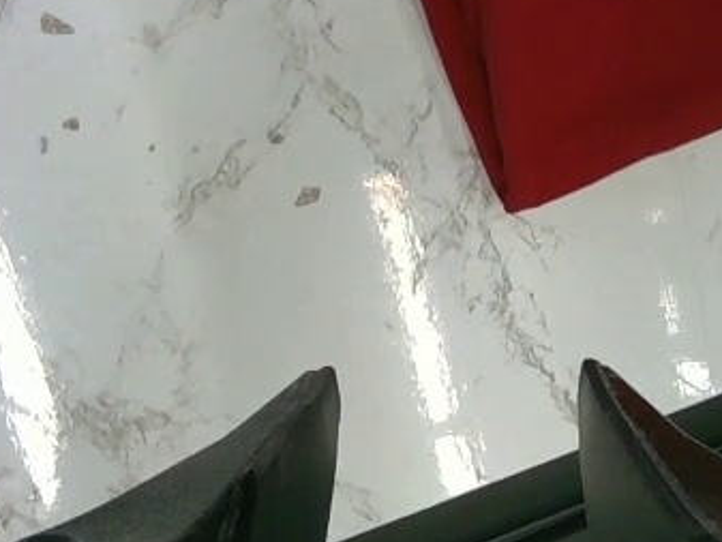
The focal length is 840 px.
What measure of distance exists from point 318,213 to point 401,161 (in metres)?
0.04

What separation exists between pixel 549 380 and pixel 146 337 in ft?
0.55

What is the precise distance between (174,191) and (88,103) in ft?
0.14

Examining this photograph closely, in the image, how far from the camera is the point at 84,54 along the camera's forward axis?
306 mm

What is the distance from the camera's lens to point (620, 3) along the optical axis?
339 mm

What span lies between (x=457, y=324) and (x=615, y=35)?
0.449 feet

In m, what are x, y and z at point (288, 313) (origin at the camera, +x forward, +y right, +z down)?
(0.332, -0.027, 0.017)

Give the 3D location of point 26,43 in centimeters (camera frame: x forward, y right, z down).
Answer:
(30.1, -11.3, -7.7)

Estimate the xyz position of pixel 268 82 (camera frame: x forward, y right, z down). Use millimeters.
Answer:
(322, -34, -71)

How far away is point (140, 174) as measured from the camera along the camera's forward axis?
31.4cm

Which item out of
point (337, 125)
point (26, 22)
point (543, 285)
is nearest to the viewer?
point (26, 22)

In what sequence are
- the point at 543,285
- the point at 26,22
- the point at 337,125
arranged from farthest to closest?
the point at 543,285 > the point at 337,125 > the point at 26,22

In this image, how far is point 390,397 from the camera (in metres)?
0.34

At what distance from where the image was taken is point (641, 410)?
4.44 inches

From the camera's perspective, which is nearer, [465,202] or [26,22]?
[26,22]

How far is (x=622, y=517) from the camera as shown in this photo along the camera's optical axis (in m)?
0.10

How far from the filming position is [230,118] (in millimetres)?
320

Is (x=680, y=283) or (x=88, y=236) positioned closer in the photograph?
(x=88, y=236)

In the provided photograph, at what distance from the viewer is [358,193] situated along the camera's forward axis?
334 millimetres

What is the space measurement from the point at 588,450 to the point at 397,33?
0.23 metres

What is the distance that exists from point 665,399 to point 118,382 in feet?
0.78

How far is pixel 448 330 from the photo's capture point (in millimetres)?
349

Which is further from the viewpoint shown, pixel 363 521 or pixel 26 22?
pixel 363 521
